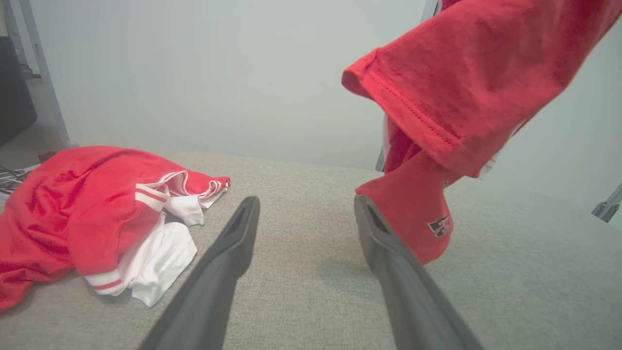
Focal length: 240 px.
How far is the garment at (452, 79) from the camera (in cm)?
14.2
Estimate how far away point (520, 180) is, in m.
0.810
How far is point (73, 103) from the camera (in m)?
0.615
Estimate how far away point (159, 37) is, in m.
0.559
